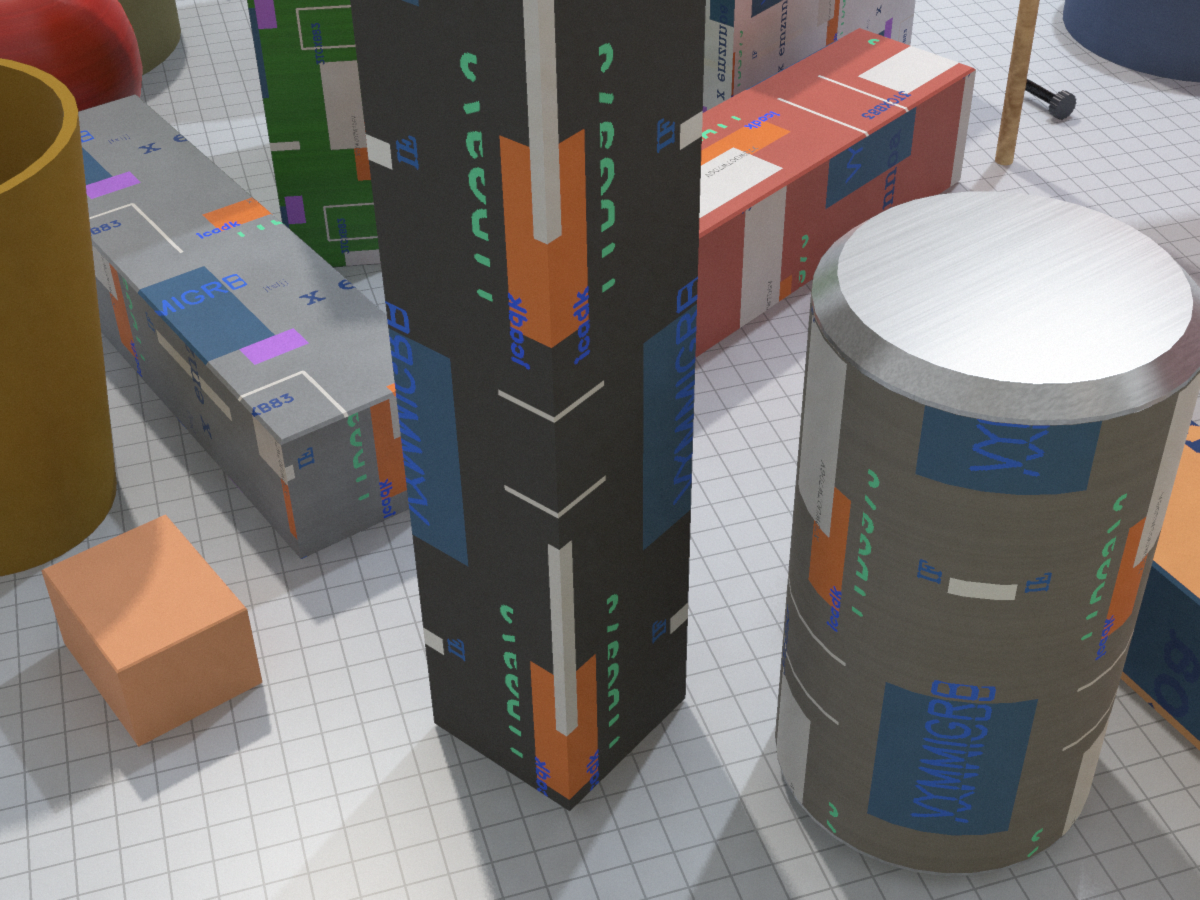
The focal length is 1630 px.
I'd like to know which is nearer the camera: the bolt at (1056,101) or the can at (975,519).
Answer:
the can
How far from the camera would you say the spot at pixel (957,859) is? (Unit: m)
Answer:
approx. 0.317 meters
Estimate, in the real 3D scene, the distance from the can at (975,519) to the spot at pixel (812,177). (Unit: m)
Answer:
approx. 0.223 meters
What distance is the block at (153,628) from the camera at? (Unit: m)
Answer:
approx. 0.348 meters
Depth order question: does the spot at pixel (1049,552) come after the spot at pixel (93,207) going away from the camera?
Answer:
nope
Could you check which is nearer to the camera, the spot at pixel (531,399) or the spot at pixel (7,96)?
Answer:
the spot at pixel (531,399)
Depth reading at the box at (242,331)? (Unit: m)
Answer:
approx. 0.411 meters
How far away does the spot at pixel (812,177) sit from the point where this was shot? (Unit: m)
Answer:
approx. 0.467 meters
